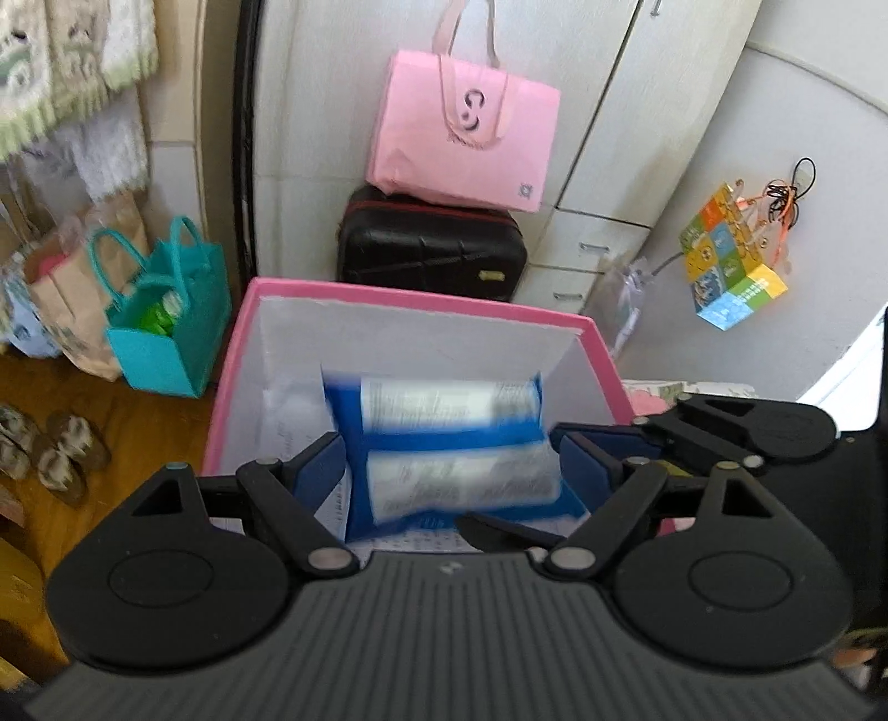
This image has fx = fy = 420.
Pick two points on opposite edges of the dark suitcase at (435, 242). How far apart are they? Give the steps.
Actual size ≈ 36.1 cm
Opposite edges: (339, 231), (527, 254)
Apparent size = √((527 − 339)² + (254 − 231)²) = 189 px
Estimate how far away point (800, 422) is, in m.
0.121
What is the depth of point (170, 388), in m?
0.707
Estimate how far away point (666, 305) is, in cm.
103.6
